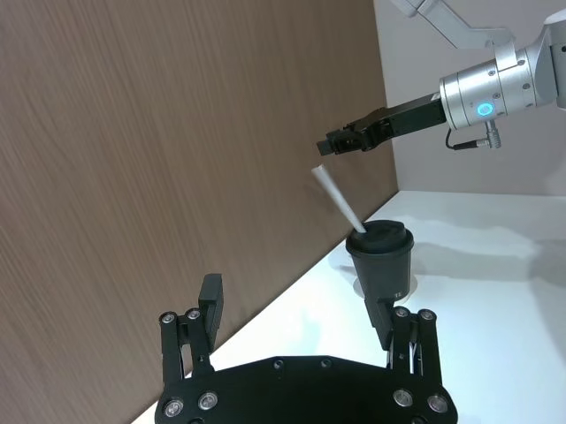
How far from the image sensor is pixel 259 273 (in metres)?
0.543

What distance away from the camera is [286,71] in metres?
0.551

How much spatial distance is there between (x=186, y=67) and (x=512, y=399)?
1.640 feet

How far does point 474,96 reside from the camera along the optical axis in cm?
32.8

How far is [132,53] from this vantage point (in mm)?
373

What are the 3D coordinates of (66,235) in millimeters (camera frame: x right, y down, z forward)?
(-213, 21, 341)

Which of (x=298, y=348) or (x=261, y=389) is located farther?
(x=298, y=348)

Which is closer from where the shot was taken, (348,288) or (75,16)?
(75,16)

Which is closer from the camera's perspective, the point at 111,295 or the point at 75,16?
the point at 75,16

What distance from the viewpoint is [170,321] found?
0.155 metres

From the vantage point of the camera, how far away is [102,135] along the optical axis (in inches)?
14.09

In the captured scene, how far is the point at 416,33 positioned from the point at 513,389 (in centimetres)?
65.4

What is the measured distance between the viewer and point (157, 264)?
16.39 inches

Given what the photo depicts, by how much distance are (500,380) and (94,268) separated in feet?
1.425

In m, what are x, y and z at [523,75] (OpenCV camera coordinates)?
(0.214, -0.122, 0.304)

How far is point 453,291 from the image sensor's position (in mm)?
492

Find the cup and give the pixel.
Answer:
(382, 258)

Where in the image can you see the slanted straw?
[338, 197]

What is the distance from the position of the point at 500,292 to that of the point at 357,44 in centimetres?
52.2
